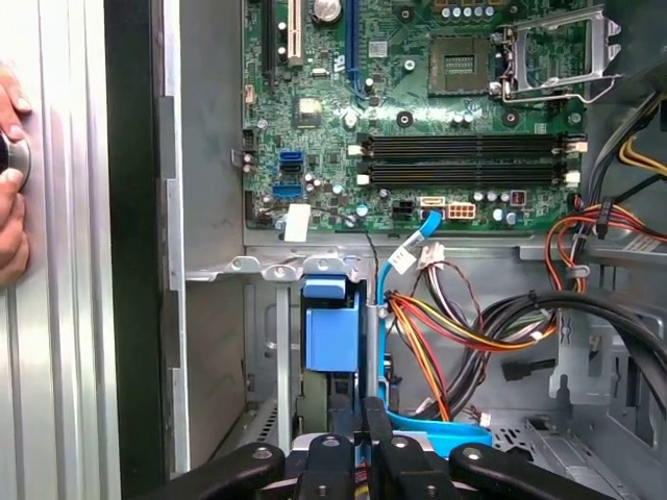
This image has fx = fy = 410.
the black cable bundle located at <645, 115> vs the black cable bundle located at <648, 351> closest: black cable bundle located at <648, 351>
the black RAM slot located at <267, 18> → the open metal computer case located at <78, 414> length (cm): 36.1
